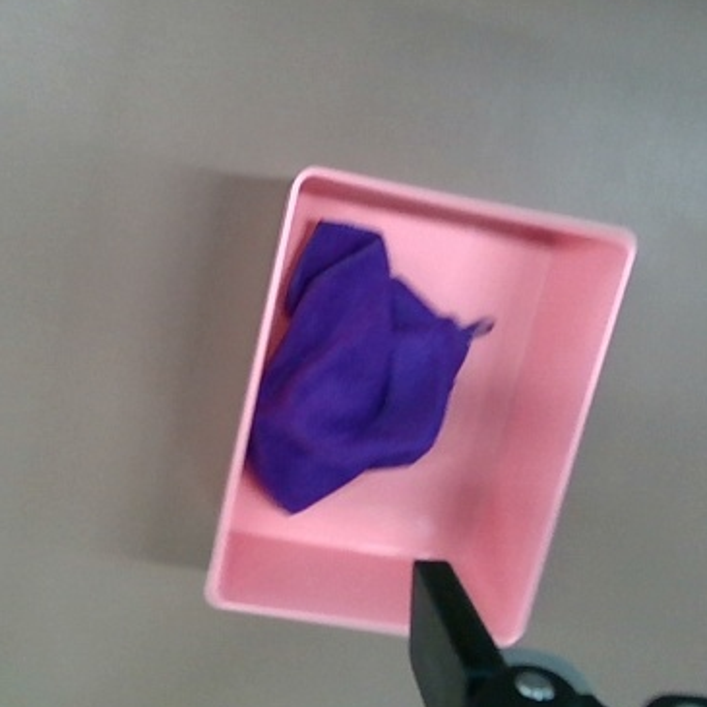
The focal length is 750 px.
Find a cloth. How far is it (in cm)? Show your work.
Pixel: (351, 367)
Edges: (284, 511), (402, 279)
Span in pixels = sqrt((402 - 284)^2 + (511 - 279)^2) = 260 px
True span: about 21.2 cm
Distance = focal length * true span / span in pixels = 750 * 21.2 / 260 = 61.2 cm
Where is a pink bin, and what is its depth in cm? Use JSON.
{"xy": [564, 417], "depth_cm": 56.7}
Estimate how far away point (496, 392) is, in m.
0.633
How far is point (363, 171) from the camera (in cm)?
59.1
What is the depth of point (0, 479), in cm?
62.1
